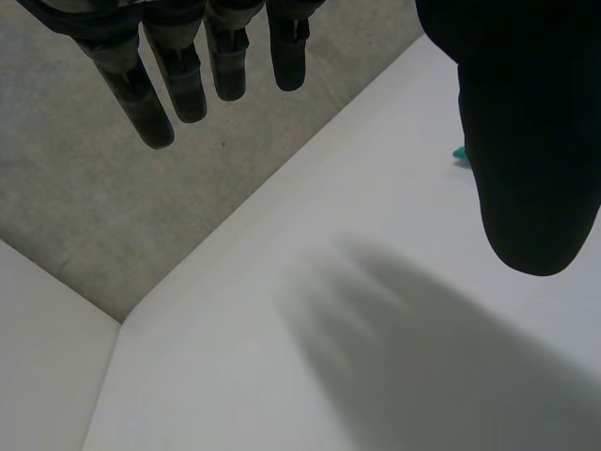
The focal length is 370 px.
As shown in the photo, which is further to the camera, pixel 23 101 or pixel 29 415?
pixel 23 101

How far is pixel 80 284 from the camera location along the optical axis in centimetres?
63.2

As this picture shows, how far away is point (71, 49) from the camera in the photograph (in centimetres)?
53.8

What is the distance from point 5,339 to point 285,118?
1.659ft

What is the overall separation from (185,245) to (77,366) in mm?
252

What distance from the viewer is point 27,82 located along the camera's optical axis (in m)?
0.53

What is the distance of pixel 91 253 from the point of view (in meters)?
0.62

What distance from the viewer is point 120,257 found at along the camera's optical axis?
0.64 meters

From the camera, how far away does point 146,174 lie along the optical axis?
61.4 cm

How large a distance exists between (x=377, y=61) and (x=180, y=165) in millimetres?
399

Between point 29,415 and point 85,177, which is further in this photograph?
point 85,177

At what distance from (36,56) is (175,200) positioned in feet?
0.92

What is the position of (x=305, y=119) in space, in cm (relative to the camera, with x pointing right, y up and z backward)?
(0.8, 19.6, -66.3)

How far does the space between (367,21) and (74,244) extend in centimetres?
63.5

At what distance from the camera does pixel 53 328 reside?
50.4 centimetres

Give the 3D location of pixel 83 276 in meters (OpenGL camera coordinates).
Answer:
(-0.377, -0.083, -0.632)

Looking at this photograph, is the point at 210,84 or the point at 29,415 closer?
the point at 29,415

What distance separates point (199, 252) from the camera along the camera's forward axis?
0.63 meters

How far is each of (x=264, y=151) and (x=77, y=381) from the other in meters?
0.44

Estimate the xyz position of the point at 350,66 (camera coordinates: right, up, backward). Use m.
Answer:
(0.089, 0.292, -0.660)

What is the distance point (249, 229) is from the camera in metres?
0.54
